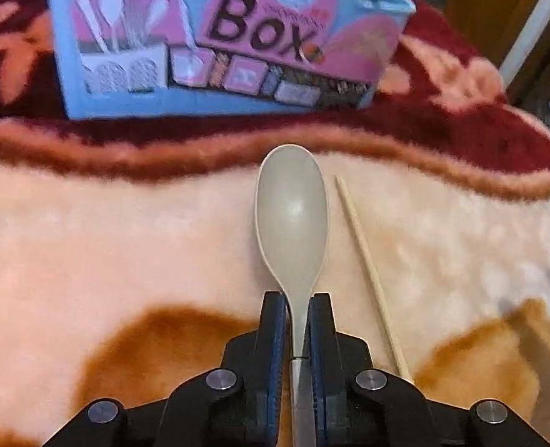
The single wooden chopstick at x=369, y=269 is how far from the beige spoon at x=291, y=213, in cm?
4.7 cm.

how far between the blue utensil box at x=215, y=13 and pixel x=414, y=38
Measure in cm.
22.9 cm.

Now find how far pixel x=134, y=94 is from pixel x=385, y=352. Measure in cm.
16.5 cm.

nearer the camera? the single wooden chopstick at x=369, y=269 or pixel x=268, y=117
The single wooden chopstick at x=369, y=269.

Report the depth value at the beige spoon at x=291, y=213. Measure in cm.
13.3 cm.

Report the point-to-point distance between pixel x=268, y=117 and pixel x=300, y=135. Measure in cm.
2.1 cm.

